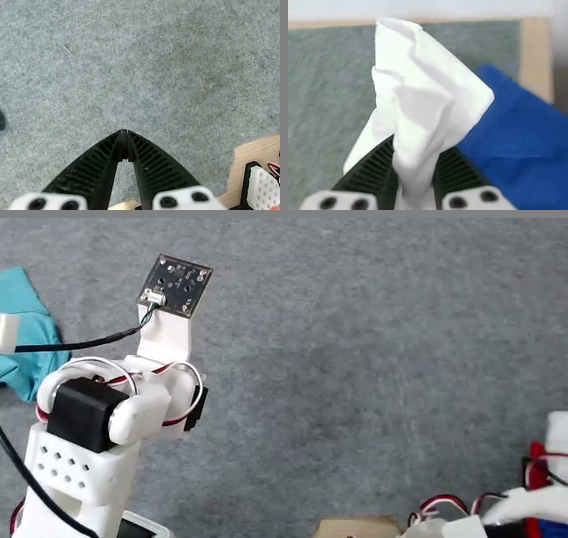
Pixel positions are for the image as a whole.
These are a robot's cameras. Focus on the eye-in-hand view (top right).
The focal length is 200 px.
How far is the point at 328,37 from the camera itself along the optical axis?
0.34m

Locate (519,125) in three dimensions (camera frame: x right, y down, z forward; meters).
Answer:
(0.122, 0.030, 0.259)

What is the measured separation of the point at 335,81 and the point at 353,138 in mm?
97

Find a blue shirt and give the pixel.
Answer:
(515, 126)

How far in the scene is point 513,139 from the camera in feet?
0.84

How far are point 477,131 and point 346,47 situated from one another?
0.787 feet

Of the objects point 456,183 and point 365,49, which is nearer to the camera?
point 456,183

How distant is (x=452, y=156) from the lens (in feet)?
0.33

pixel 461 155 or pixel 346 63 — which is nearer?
pixel 461 155

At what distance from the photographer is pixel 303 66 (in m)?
0.34

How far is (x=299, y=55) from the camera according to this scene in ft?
1.13

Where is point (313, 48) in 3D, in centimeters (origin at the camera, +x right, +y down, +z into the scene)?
(-19.1, -9.2, 34.1)

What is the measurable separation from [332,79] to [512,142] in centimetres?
27.7

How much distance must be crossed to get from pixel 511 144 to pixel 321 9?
0.38 meters

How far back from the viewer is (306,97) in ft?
1.05

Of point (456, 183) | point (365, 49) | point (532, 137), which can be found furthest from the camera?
point (365, 49)

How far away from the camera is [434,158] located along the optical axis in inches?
3.94

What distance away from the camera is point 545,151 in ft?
0.80
